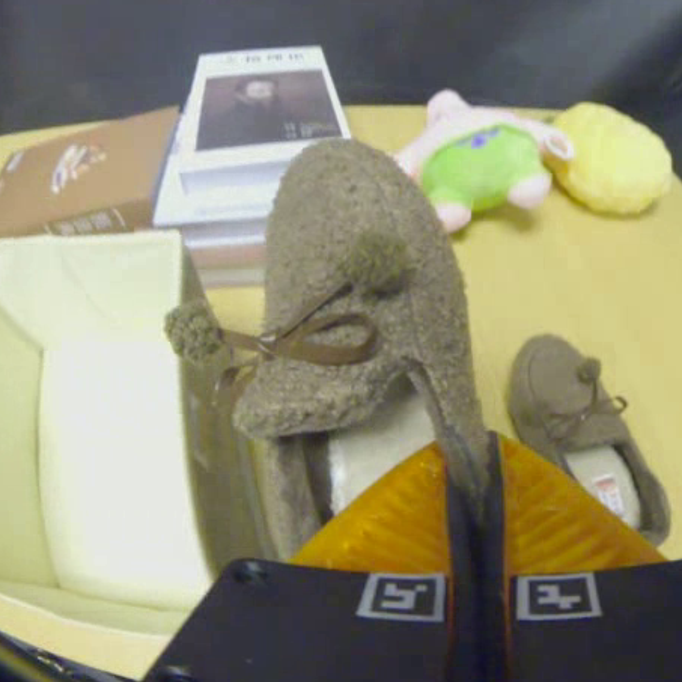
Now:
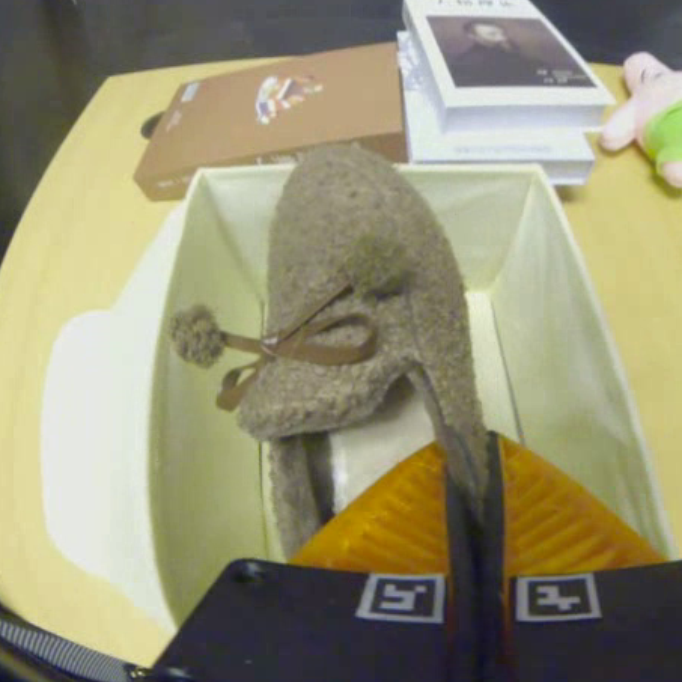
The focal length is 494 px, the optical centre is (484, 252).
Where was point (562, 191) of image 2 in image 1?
hidden
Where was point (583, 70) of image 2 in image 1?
[337, 120]
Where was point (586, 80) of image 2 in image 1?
[334, 130]
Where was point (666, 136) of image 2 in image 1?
[434, 177]
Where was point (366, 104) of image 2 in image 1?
[134, 172]
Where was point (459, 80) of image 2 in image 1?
[204, 143]
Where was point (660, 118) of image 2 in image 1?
[429, 159]
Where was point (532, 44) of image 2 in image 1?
[296, 98]
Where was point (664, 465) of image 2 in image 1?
hidden
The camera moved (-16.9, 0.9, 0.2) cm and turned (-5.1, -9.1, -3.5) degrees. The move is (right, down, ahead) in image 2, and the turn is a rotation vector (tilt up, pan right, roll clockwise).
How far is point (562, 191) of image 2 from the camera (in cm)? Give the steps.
Same point in image 1: hidden, so can't triangulate
Estimated depth ≈ 52.7 cm
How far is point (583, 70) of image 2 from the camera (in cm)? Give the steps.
Same point in image 1: (337, 120)
Lens distortion: too large to triangulate
Estimated depth ≈ 48.3 cm
